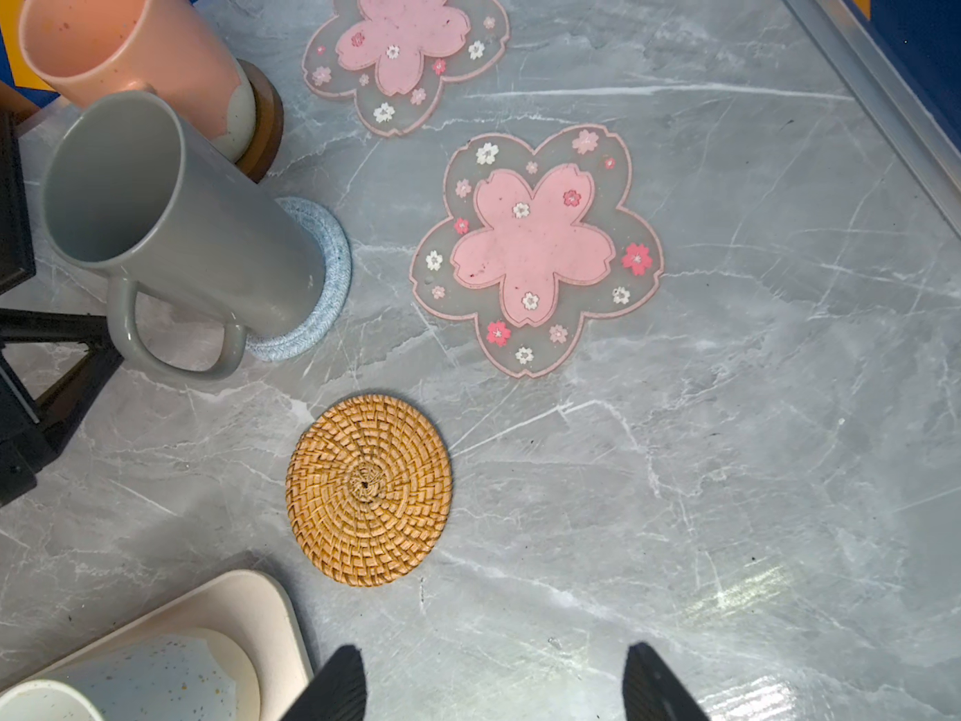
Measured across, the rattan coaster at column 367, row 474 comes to 11 centimeters.
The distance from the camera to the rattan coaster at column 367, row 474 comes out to 29 centimeters.
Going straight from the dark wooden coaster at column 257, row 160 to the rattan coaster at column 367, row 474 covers 23 centimeters.
